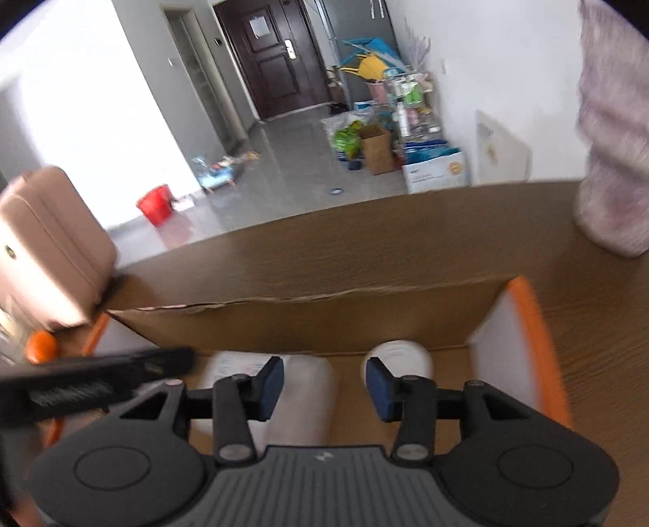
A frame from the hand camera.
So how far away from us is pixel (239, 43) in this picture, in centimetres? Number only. 294.1
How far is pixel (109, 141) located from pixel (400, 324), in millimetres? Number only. 3005
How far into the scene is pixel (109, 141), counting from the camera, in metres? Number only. 1.937
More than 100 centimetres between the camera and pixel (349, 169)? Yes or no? yes
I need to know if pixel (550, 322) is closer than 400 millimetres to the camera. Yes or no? yes
